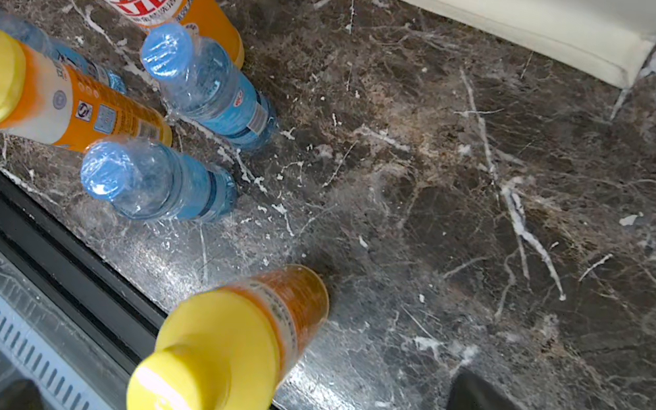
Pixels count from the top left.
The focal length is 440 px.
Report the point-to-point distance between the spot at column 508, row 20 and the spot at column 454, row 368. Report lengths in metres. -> 0.253 meters.
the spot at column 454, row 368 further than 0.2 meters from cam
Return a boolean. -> True
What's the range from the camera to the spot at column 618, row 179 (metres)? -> 0.360 meters.
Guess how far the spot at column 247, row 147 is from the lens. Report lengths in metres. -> 0.388 meters.
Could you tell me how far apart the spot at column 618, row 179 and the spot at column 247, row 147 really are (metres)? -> 0.278 meters.
